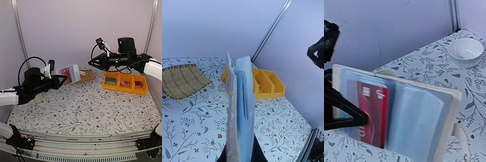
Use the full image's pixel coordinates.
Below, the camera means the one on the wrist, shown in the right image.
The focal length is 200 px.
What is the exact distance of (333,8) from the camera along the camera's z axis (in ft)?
2.030

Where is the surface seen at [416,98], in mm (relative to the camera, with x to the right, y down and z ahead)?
(12, 18, 213)

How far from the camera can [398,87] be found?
21.8 centimetres

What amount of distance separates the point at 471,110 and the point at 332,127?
0.387 metres

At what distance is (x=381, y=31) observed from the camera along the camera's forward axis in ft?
2.447

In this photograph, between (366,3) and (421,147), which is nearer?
(421,147)

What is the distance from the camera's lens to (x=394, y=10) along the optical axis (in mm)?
717

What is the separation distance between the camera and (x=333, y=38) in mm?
232

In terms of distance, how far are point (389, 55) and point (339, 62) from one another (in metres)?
0.206

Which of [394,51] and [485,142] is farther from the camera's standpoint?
[394,51]

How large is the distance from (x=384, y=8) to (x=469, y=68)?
1.219 ft

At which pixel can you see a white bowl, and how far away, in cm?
(465, 51), 65.6 cm

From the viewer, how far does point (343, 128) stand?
25.6cm

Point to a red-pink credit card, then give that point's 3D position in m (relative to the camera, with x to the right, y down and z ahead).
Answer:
[369,112], at (-0.042, 0.038, 0.232)

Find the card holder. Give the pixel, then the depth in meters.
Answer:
[413,115], 0.218 meters

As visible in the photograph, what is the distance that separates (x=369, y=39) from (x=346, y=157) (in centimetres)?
44.1

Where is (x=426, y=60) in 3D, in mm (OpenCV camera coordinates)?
(79, -75, 717)

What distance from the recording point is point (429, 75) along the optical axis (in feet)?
2.151

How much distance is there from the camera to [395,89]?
219 millimetres
